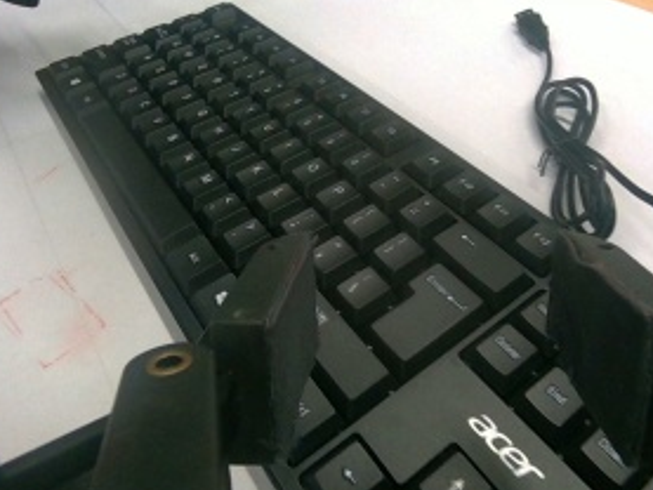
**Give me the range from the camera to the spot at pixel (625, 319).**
about 7.2 cm

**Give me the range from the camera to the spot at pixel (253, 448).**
about 7.5 cm

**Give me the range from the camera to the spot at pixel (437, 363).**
about 15.0 cm

